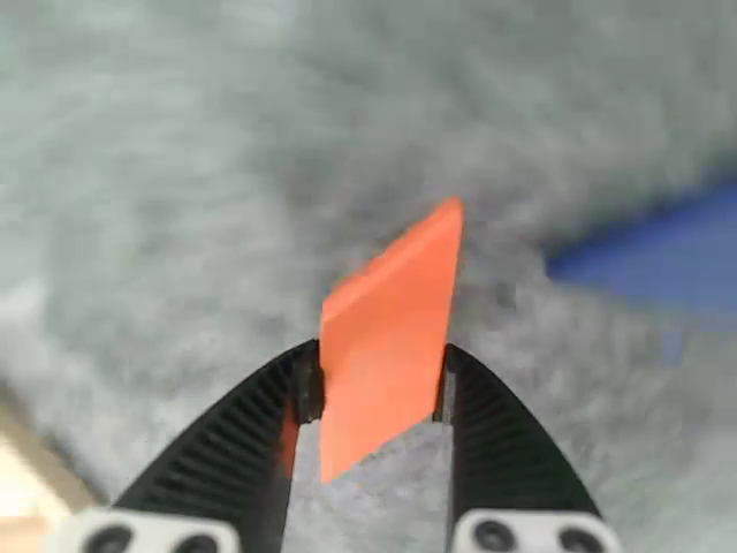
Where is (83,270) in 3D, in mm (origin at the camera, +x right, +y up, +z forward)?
(-74, 2, 131)

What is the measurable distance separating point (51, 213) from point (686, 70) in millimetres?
143

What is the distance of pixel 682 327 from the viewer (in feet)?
0.445

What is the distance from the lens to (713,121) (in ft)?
0.357

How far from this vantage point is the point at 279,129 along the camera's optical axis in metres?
0.112

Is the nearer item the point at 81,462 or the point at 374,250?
the point at 374,250

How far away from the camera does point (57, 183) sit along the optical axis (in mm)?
120

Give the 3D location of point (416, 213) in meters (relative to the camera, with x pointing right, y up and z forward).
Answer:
(0.008, 0.015, 0.120)

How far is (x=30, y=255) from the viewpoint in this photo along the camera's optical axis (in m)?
0.129

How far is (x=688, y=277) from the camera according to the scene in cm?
11.9

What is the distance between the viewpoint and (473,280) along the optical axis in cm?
12.9

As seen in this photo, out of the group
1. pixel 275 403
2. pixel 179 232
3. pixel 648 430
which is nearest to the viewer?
pixel 275 403

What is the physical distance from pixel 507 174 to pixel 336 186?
38 millimetres

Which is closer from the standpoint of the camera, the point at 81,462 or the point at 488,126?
the point at 488,126

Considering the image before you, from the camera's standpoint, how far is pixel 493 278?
5.07 inches

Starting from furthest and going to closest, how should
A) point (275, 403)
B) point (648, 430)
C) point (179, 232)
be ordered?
point (648, 430) → point (179, 232) → point (275, 403)

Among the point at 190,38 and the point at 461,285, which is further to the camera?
the point at 461,285

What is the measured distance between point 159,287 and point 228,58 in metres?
0.060

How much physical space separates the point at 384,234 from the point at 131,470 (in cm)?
11.7

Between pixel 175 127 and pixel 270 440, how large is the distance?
6.9 cm

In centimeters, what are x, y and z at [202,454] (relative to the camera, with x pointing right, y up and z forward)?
(-3.0, -3.0, 8.8)

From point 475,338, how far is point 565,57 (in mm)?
70

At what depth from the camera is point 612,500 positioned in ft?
0.546
